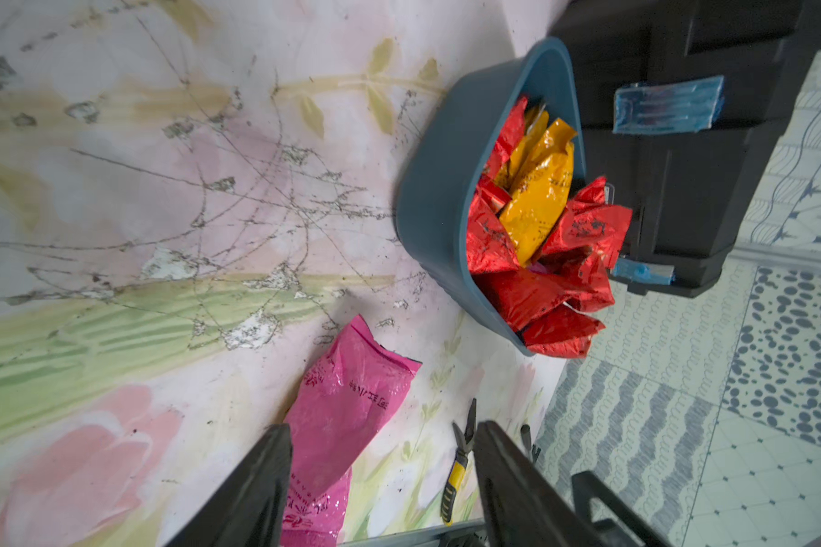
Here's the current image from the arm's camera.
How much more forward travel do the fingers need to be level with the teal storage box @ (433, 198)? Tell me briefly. About 11.8 centimeters along the axis.
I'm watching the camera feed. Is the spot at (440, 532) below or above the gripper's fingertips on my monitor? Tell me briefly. In the image, the spot at (440, 532) is below the gripper's fingertips.
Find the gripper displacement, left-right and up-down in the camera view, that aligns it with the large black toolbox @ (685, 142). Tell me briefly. Translate 28.7 centimeters to the right and 5.5 centimeters up.
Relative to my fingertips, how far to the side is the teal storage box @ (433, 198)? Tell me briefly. Roughly 3.0 centimeters to the right.
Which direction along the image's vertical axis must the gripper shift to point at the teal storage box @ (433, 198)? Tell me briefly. Go up to aim at the teal storage box @ (433, 198).
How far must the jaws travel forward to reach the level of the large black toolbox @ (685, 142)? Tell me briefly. 24.6 centimeters along the approach axis.
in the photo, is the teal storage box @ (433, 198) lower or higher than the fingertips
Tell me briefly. In the photo, the teal storage box @ (433, 198) appears higher than the fingertips.
